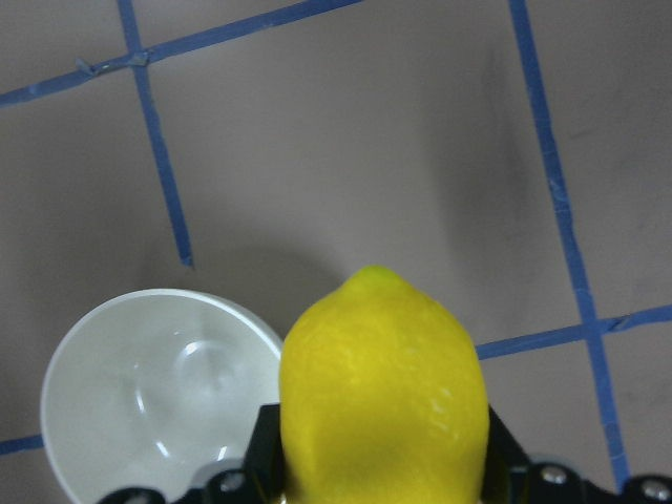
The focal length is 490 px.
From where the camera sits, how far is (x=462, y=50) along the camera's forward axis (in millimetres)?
300

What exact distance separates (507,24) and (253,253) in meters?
0.213

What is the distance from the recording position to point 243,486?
10.9 centimetres

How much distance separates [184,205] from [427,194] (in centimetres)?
16.0

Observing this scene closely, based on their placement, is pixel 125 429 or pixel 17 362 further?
pixel 17 362

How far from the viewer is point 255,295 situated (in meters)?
0.327

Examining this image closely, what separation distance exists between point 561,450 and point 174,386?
0.260 metres

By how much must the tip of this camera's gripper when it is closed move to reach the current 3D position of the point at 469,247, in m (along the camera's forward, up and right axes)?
(0.150, 0.061, 0.072)

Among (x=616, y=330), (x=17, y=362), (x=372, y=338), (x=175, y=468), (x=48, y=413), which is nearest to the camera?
(x=372, y=338)

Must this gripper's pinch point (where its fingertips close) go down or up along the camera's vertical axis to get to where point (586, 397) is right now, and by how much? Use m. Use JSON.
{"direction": "down", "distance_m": 0.035}

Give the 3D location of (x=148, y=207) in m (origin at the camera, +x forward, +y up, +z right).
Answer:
(0.328, 0.030, -0.127)

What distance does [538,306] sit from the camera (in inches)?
12.15

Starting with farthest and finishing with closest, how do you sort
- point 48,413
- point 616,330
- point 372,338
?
point 616,330 > point 48,413 > point 372,338

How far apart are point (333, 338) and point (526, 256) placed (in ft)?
0.690

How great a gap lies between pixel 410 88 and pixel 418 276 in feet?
0.389

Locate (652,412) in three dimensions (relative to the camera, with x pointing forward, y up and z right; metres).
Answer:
(0.307, -0.101, 0.199)

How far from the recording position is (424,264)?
0.313m

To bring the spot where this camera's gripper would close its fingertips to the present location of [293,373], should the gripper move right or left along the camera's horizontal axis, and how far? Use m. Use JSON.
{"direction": "left", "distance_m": 0.024}

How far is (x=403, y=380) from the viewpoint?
0.128 meters

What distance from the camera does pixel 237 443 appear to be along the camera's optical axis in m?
0.338

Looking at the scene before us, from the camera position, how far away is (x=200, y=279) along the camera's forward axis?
330 millimetres

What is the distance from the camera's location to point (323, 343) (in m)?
0.135

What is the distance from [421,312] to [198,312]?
0.700 feet

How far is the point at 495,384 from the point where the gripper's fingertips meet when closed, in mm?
181

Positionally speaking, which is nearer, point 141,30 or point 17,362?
point 141,30

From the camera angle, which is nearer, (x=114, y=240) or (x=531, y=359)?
(x=531, y=359)

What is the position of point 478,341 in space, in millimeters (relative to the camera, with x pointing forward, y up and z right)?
(314, -58, 90)
